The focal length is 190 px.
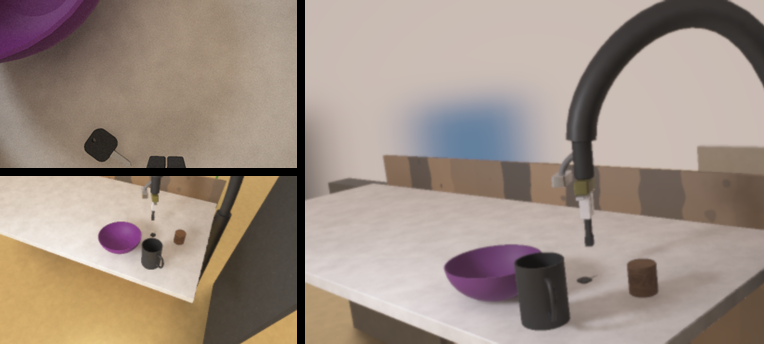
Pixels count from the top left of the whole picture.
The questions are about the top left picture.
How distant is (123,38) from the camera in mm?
190

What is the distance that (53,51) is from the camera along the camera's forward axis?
198 millimetres

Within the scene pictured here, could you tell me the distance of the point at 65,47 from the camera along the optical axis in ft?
0.65

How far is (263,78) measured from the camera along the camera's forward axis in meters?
0.17

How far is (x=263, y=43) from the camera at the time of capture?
17.3 cm

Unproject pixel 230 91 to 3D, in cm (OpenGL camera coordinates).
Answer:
(7.8, -0.7, -17.3)

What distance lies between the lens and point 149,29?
0.19 meters

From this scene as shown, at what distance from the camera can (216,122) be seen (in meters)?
0.17

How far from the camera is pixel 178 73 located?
0.18 metres

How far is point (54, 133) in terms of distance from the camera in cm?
19.1

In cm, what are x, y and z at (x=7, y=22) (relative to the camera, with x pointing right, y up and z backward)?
(-13.0, 5.7, -19.8)
